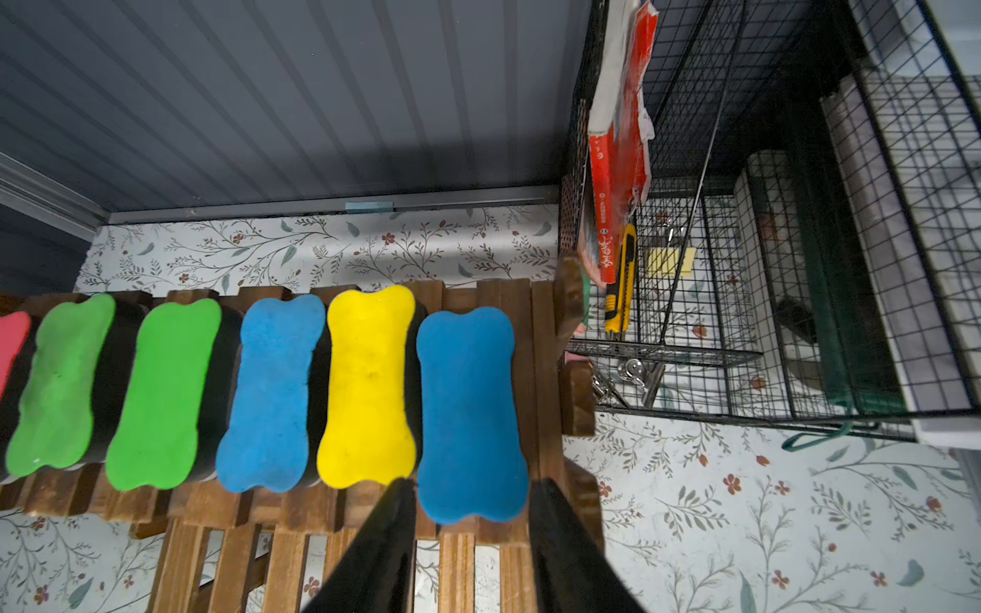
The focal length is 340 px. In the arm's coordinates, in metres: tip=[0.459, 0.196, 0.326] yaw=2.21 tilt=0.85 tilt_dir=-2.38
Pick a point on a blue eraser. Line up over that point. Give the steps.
Blue eraser: pixel (469, 402)
Going straight down, the gripper lands at: (486, 487)
Offset right in the picture ≈ -0.007 m
Offset up in the picture ≈ 0.026 m
Picture right, in the arm's axes = (cos(yaw), sin(yaw)) = (cos(2.21), sin(2.21)) = (-0.597, 0.803)
Picture up, in the arm's axes = (-sin(yaw), cos(yaw)) = (-0.803, -0.597)
Move = offset right × picture right + offset up × picture up = -0.007 × (-0.597, 0.803) + 0.026 × (-0.803, -0.597) = (-0.017, -0.021) m
New position = tip + move = (0.459, 0.196) + (-0.017, -0.021) = (0.442, 0.175) m
Length of the move = √((-0.017)² + (-0.021)²) = 0.027 m
Lined up already (within 0.02 m)? 0.027 ≥ 0.02, so no
